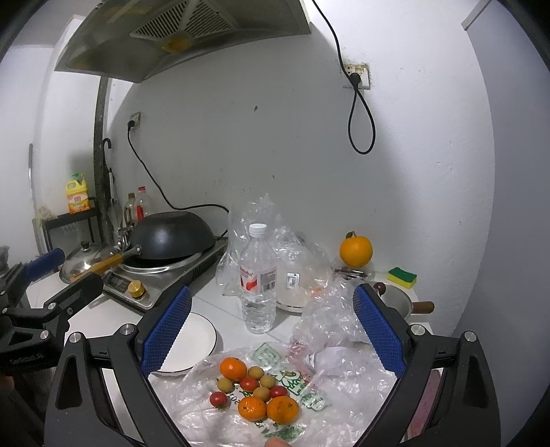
**Question:** Tell me whether point (x=301, y=120) is closer to the camera than point (x=169, y=265). Yes or no?
**Answer:** No.

**Question:** distance camera the plastic bag at (x=347, y=385)
If it isn't there, say "not visible".
**Answer:** 23.9 cm.

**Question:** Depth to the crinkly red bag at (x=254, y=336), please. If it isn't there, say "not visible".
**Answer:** not visible

